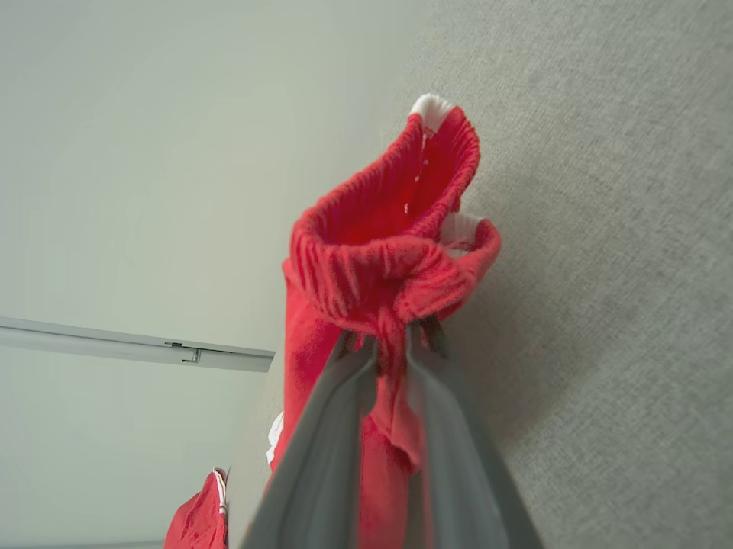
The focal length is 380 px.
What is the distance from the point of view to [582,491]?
0.111 m

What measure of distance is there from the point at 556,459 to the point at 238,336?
2.752 ft

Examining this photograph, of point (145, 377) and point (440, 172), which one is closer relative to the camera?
point (440, 172)

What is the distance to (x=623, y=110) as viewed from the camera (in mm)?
120

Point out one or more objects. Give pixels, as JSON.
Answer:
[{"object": "shorts", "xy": [379, 260]}]

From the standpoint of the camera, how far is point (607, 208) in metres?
0.118

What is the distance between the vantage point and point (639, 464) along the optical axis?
100 mm

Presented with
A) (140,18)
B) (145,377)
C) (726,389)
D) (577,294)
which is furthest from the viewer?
(145,377)

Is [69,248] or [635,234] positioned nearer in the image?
[635,234]

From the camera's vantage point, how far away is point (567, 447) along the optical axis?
11.6 centimetres

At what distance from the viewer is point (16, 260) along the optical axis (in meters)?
0.622

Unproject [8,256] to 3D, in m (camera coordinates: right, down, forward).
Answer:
(-0.584, -0.029, 0.614)

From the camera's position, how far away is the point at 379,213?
0.385 ft

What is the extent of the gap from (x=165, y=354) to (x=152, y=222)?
32.6 centimetres

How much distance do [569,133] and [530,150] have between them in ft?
0.052

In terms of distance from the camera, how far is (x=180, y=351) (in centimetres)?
84.3

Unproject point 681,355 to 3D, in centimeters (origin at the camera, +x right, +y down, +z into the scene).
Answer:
(8.4, 2.2, 9.6)

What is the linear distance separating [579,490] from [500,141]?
13.4cm
